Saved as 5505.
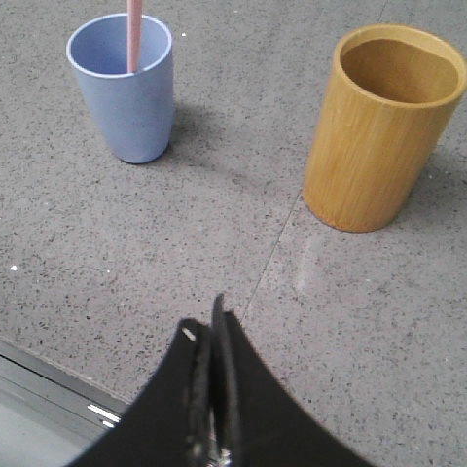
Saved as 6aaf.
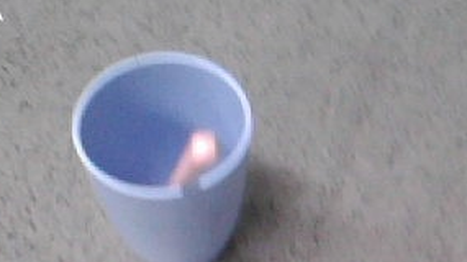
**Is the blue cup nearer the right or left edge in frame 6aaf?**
left

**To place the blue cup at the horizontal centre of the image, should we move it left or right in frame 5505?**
right

